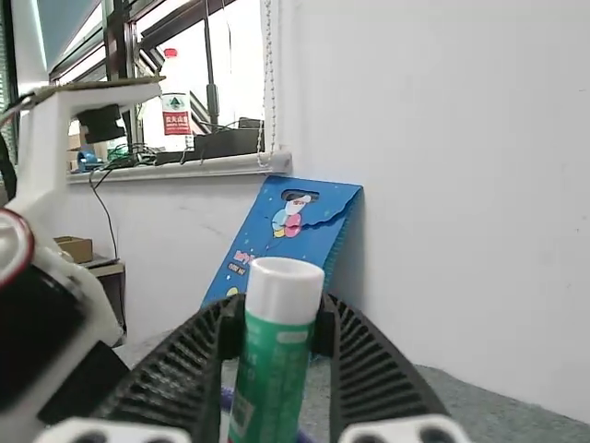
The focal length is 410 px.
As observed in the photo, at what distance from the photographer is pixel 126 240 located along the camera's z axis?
1.300 m

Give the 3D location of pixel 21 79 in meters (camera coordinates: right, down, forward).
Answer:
(-2.001, -1.008, 2.943)

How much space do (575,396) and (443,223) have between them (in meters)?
0.212

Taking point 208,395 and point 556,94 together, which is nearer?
point 208,395

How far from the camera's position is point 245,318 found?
0.379ft

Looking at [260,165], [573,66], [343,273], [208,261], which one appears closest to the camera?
[573,66]

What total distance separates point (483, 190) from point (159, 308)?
93.7 cm

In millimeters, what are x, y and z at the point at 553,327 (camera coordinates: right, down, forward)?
(246, 103, 411)

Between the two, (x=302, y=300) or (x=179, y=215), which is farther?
(x=179, y=215)

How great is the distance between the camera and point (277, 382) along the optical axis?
0.364 ft

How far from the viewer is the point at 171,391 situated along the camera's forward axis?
8.3 centimetres

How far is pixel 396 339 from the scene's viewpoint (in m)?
0.543

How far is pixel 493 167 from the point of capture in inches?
17.63

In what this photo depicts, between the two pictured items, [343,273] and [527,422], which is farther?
[343,273]

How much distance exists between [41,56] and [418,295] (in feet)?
11.352

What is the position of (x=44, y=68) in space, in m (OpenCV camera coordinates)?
(-1.874, -1.108, 3.008)

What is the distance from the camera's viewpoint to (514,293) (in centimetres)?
43.6

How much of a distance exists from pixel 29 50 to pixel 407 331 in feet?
11.448

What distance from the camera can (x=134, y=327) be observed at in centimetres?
127.5

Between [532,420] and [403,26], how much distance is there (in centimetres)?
45.9

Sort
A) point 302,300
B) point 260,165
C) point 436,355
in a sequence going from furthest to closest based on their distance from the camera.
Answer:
point 260,165
point 436,355
point 302,300

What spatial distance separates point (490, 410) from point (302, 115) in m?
0.471

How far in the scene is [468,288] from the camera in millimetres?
472
